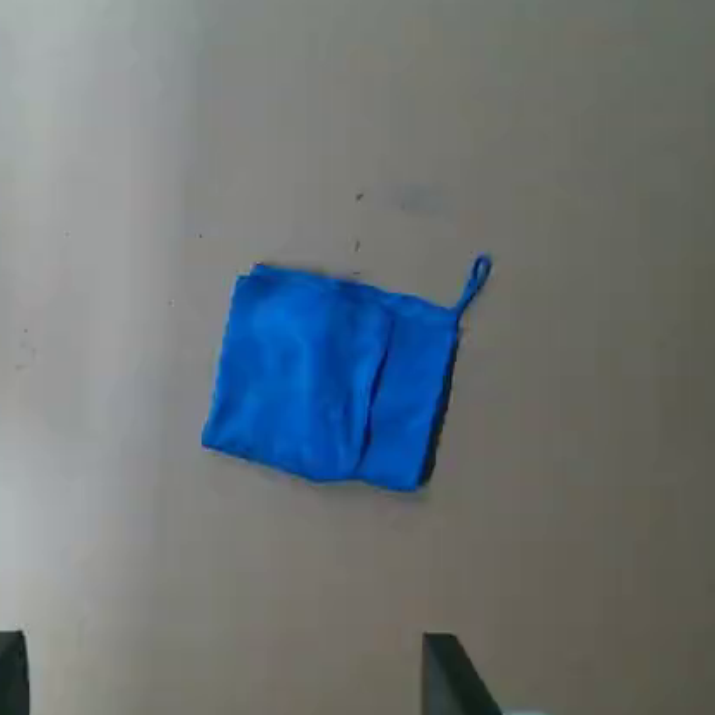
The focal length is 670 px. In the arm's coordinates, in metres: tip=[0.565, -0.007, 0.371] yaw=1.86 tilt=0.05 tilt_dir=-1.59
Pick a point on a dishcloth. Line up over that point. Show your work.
Dishcloth: at (336, 378)
Going straight down, the gripper lands at: (276, 431)
Error right in the picture ≈ 0.044 m
Error up in the picture ≈ 0.040 m
Picture right, in the arm's axes = (cos(yaw), sin(yaw)) = (cos(1.86), sin(1.86)) = (-0.285, 0.958)
Picture up, in the arm's axes = (-sin(yaw), cos(yaw)) = (-0.958, -0.285)
Move = error right · picture right + error up · picture up = 0.044 · (-0.285, 0.958) + 0.040 · (-0.958, -0.285) = (-0.051, 0.031) m
Goal = tip + move = (0.565, -0.007) + (-0.051, 0.031) = (0.514, 0.024) m
Length of the move = √((-0.051)² + 0.031²) = 0.060 m
Lined up already (within 0.02 m)? 0.060 ≥ 0.02, so no
